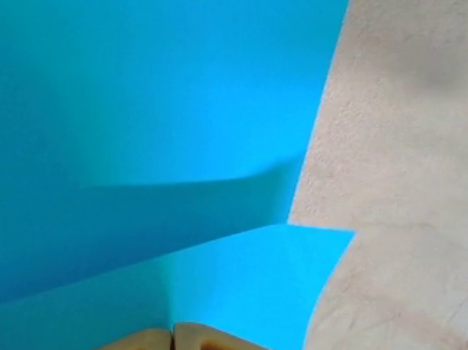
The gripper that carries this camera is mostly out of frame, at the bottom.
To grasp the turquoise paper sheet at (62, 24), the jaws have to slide left.
